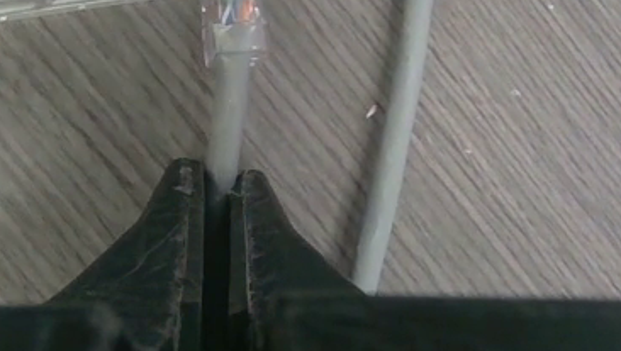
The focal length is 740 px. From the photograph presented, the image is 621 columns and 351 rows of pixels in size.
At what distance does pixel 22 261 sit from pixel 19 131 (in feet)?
0.084

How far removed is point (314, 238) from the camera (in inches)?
6.33

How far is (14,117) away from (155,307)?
0.258 ft

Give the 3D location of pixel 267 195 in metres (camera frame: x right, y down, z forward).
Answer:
(-0.007, 0.003, 0.123)

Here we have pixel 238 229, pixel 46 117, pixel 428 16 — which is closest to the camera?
pixel 238 229

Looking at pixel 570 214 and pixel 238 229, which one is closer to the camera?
pixel 238 229

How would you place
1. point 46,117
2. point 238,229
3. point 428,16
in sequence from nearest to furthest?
point 238,229 → point 46,117 → point 428,16

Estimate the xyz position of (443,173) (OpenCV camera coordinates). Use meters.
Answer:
(0.030, -0.001, 0.171)

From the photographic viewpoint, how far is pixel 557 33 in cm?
18.1

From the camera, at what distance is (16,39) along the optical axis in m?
0.140

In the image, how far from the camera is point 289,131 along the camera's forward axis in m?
0.159

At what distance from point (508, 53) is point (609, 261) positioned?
0.182 feet

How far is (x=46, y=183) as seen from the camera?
0.142 metres

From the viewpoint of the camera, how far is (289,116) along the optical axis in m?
0.159

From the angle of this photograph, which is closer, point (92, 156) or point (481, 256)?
point (92, 156)

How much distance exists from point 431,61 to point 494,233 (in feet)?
0.137

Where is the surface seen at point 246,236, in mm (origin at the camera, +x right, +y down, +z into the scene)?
(-9, 8, 103)

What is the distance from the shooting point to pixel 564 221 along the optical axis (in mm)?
181

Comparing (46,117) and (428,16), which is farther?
(428,16)

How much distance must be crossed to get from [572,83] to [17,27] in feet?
0.422

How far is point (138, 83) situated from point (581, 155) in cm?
10.6

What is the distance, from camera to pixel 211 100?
153 mm

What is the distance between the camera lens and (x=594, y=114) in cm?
18.4
